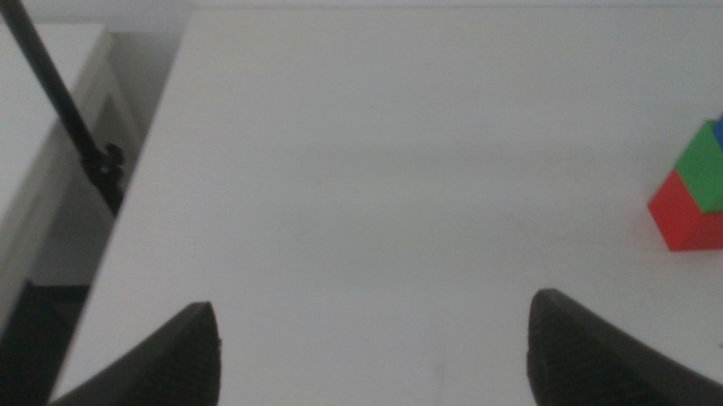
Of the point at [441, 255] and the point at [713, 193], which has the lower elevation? the point at [441, 255]
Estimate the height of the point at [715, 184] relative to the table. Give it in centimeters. approx. 7 centimetres
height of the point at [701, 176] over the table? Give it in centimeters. approx. 7 centimetres
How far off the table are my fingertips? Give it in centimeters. approx. 24 centimetres
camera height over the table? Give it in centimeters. approx. 35 centimetres
